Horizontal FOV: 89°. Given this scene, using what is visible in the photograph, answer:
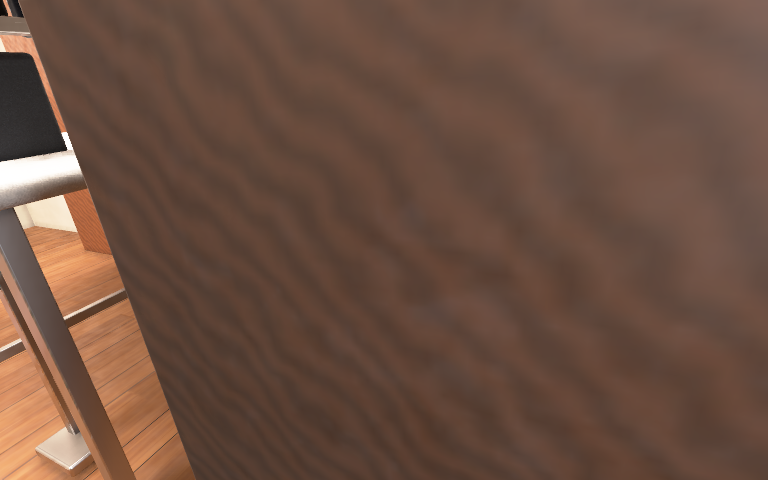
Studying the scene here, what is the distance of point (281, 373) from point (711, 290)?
1.012 ft

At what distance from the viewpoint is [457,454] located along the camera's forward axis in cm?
29.2

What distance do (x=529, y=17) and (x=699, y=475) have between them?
25.6 cm

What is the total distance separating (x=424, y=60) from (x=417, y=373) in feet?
0.661

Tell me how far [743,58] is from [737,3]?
2.0cm

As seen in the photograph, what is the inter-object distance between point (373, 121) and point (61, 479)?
1.535m

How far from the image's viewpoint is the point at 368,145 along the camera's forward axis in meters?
0.229

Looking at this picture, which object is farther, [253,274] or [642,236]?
[253,274]

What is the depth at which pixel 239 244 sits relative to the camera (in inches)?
12.15

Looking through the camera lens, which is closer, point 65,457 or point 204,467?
point 204,467

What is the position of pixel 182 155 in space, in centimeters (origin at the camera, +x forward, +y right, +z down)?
(29.9, -15.3, -6.4)

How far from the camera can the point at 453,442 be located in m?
0.289

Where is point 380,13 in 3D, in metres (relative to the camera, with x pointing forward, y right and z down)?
(0.198, -0.002, -0.114)

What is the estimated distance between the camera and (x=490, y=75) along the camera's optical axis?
187mm

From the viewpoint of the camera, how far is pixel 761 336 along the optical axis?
0.180 m

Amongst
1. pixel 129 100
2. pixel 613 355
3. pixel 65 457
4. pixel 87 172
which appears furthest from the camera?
pixel 65 457

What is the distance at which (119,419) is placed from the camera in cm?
136.0

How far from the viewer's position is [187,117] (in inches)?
11.09

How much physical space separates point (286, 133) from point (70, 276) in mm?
3019

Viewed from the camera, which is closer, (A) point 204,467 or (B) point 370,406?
(B) point 370,406

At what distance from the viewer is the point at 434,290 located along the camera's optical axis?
0.247 metres

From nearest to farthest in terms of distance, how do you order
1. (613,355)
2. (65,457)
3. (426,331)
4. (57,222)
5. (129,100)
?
(613,355) < (426,331) < (129,100) < (65,457) < (57,222)

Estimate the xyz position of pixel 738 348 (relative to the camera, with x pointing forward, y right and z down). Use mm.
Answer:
(185, 167, 51)
